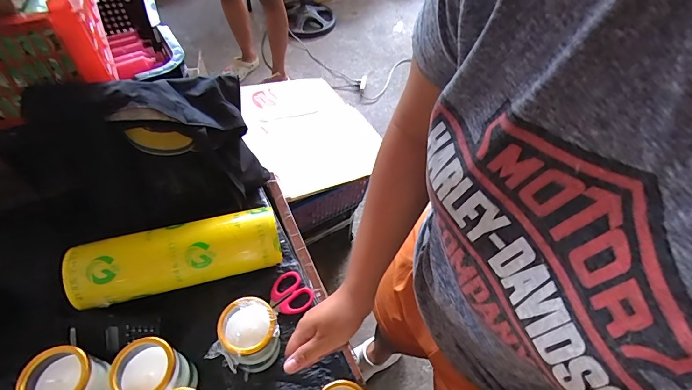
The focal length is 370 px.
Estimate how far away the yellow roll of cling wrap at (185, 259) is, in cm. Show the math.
Opposite edges: (62, 282), (278, 234)
Actual span ≈ 31.5 cm
Span in pixels = √((278 - 62)² + (282 - 234)²) = 221 px
Depth = focal length · actual span / span in pixels = 370 · 31.5 / 221 = 52.7 cm
